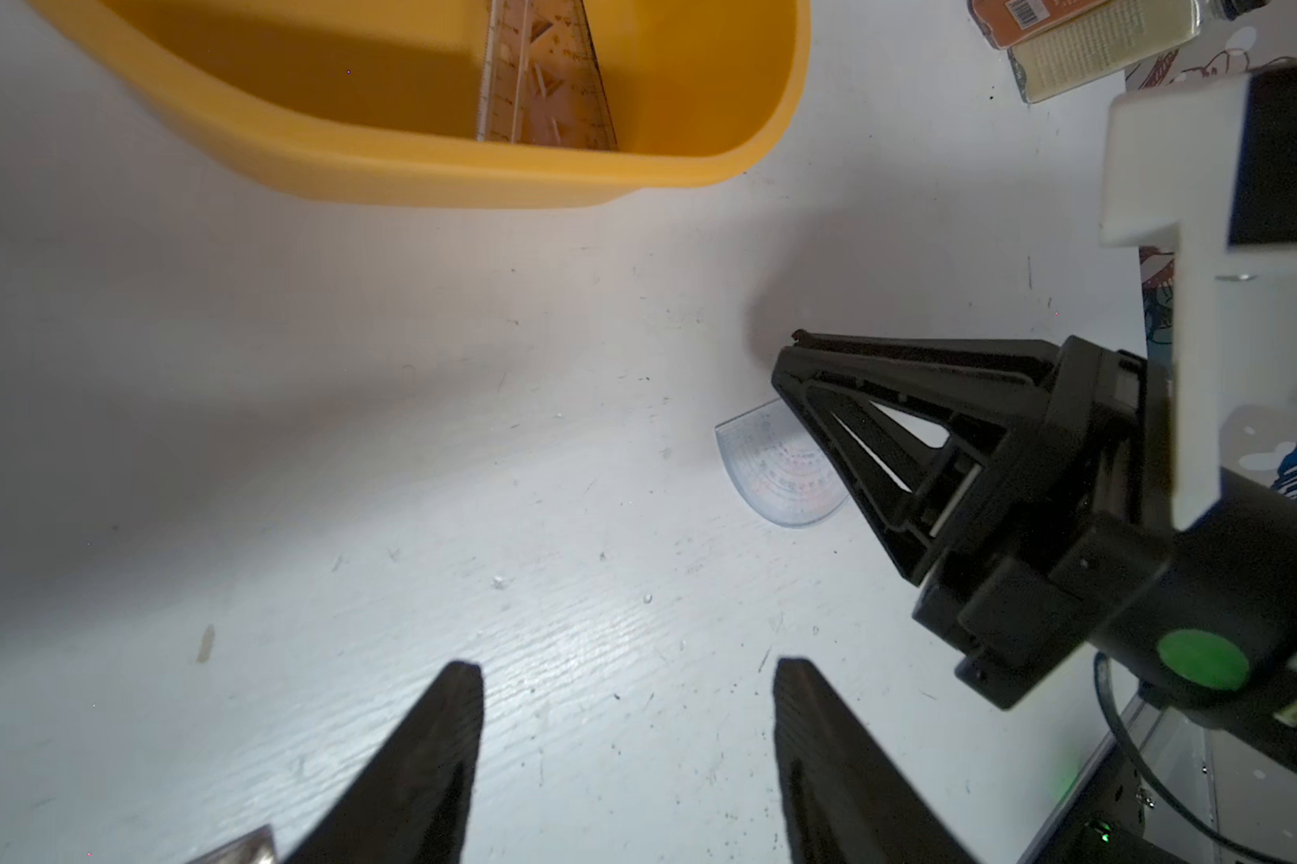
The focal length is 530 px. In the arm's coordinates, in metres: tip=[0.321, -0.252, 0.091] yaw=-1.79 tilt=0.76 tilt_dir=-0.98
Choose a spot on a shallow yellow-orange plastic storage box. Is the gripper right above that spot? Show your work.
Shallow yellow-orange plastic storage box: at (299, 33)
Spot straight below the gripper: (487, 570)
Offset right in the image ~ -0.052 m
Offset up in the image ~ 0.135 m
Image right, in the arm's axes = (cos(yaw), sin(yaw)) = (cos(-1.79), sin(-1.79)) = (-0.217, -0.976)
Image up, in the arm's axes = (-sin(yaw), cos(yaw)) = (0.976, -0.217)
Move = offset right * image right + offset up * image up = -0.052 * (-0.217, -0.976) + 0.135 * (0.976, -0.217) = (0.143, 0.021) m
Goal = tip + move = (0.321, -0.252) + (0.143, 0.021) = (0.464, -0.231) m
Length of the move = sqrt(0.143**2 + 0.021**2) = 0.145 m
Lined up (within 0.02 m)? 0.145 >= 0.02, so no
